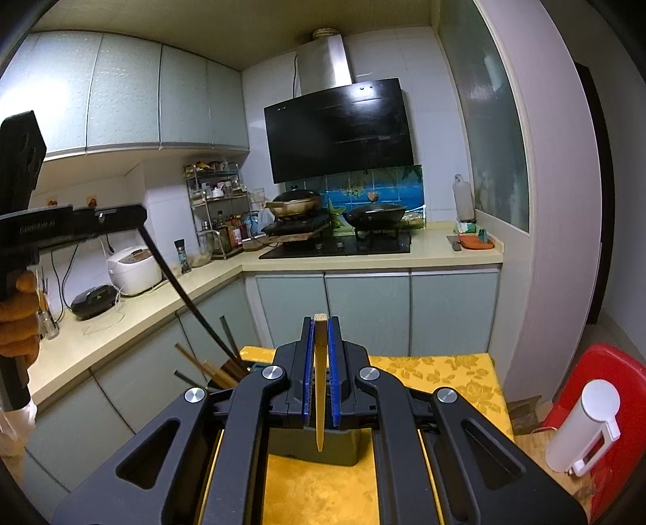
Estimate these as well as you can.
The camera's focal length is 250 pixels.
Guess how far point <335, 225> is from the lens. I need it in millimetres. 1569 mm.
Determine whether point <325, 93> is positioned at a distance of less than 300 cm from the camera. Yes.
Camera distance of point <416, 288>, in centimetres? 94.4 cm.
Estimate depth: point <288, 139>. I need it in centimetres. 134.7 cm.
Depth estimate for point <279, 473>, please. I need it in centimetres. 29.3 cm.
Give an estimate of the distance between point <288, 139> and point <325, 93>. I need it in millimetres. 358 mm.
